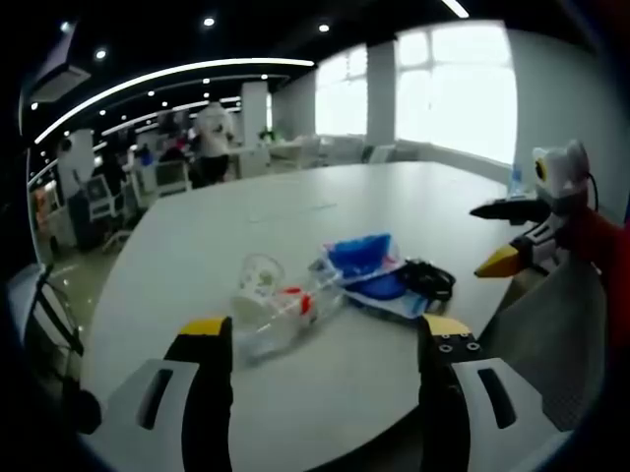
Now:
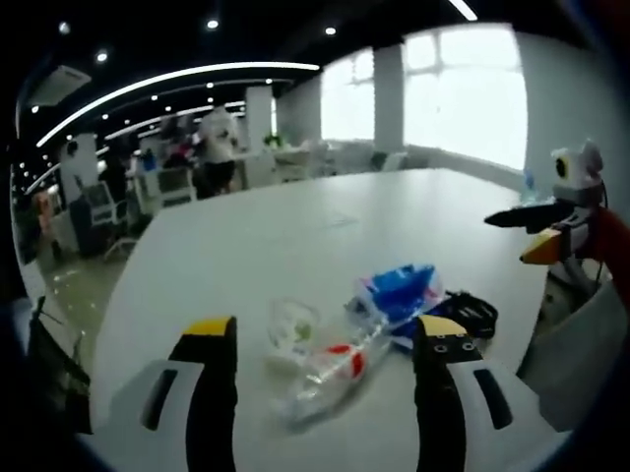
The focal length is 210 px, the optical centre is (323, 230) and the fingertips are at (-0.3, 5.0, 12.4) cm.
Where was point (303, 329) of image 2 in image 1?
[266, 277]
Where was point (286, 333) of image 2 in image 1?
[251, 278]
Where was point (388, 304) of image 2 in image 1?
[344, 263]
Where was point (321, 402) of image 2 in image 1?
[277, 340]
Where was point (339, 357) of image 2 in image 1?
[291, 297]
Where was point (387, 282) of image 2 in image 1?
[346, 246]
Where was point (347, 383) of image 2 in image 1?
[298, 321]
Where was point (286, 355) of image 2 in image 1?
[250, 296]
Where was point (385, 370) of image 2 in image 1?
[339, 320]
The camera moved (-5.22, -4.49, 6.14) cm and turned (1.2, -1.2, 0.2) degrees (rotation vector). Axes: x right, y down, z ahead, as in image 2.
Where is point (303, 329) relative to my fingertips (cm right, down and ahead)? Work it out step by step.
Match in image 1: (266, 277)
Lens distortion: too large to triangulate
Estimated depth ~ 23.1 cm
Right of the camera ~ -2.4 cm
Down from the camera ~ 11.9 cm
From the fingertips = (right, down, depth) - fingertips = (-2.4, 11.9, 23.1) - (-0.3, 5.0, 12.4) = (-2.1, 6.9, 10.7) cm
If I closed now, would that point be between the fingertips? no
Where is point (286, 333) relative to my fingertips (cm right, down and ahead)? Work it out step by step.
Match in image 1: (251, 278)
Lens distortion: too large to triangulate
Estimated depth ~ 21.9 cm
Right of the camera ~ -4.2 cm
Down from the camera ~ 12.0 cm
From the fingertips = (right, down, depth) - fingertips = (-4.2, 12.0, 21.9) - (-0.3, 5.0, 12.4) = (-3.9, 7.0, 9.5) cm
If I closed now, would that point be between the fingertips? no
